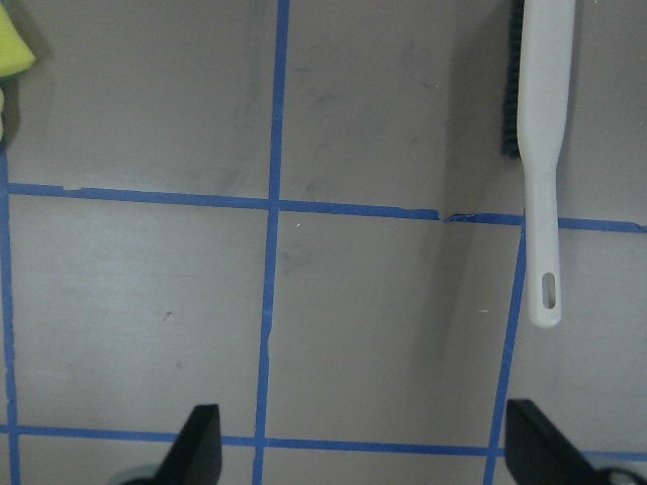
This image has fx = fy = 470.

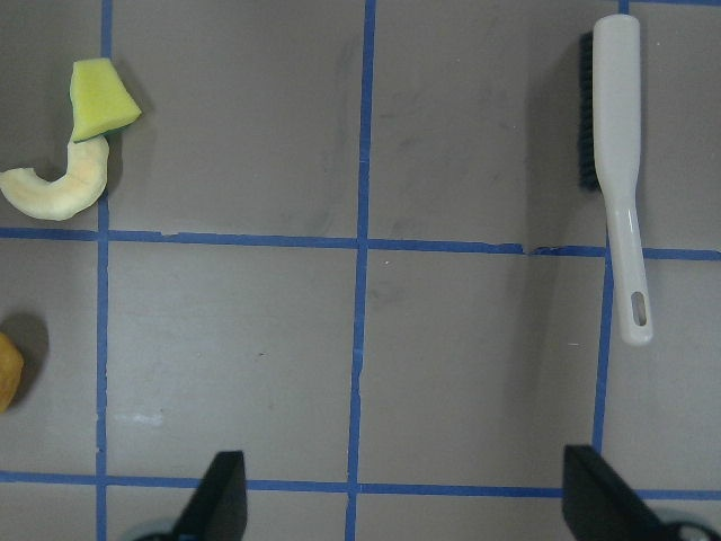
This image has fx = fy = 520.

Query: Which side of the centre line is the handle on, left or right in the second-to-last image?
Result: right
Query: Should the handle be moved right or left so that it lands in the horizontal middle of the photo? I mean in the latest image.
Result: left
